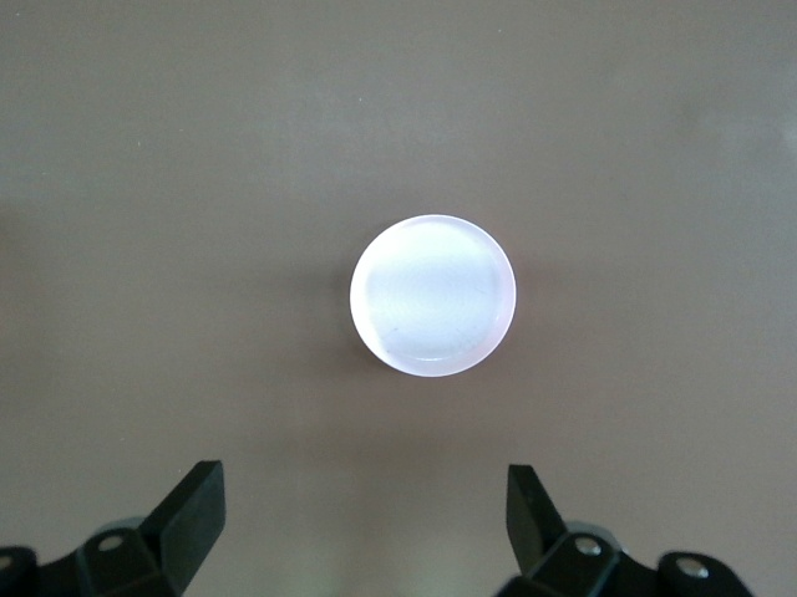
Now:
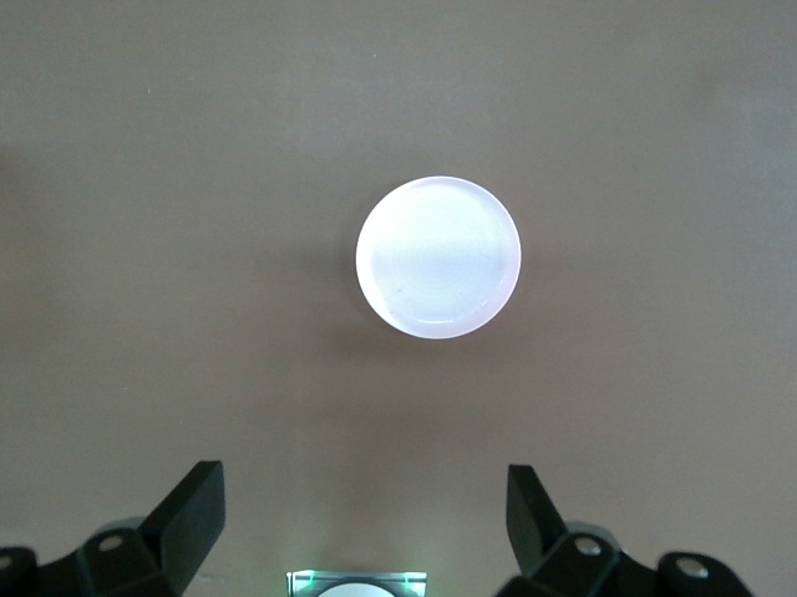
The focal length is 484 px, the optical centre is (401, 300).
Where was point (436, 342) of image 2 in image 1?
[435, 379]
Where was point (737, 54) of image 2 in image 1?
[718, 83]
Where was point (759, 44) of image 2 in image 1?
[738, 73]
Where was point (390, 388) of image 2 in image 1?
[390, 428]
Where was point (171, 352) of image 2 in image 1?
[167, 400]
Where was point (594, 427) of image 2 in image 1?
[600, 458]
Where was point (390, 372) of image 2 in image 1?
[390, 411]
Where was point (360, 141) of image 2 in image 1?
[350, 183]
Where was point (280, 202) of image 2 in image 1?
[273, 246]
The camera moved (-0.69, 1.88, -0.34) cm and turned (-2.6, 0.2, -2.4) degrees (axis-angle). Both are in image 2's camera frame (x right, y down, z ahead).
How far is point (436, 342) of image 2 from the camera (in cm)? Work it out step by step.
Same point in image 1: (435, 379)
Lens distortion: small
Without the rotation = (435, 379) rotated by (2.6, -0.2, 2.4) degrees = (430, 358)
Shift in y = 358 - 342 = 16 px
Pixels from centre = 358 - 300 = 58 px
Depth = (focal length · move down - pixels from centre · move ahead) / shift = (484 · 1.88 - 58 · (-0.34)) / 16 = (909.92 - (-19.72)) / 16 = 929.64 / 16 = 58.1 cm
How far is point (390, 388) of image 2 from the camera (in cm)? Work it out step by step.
Same point in image 1: (390, 428)
Lens distortion: small
Without the rotation = (390, 428) rotated by (2.6, -0.2, 2.4) degrees = (384, 404)
Shift in y = 404 - 388 = 16 px
Pixels from centre = 404 - 300 = 104 px
Depth = (focal length · move down - pixels from centre · move ahead) / shift = (484 · 1.88 - 104 · (-0.34)) / 16 = (909.92 - (-35.36)) / 16 = 945.28 / 16 = 59.1 cm
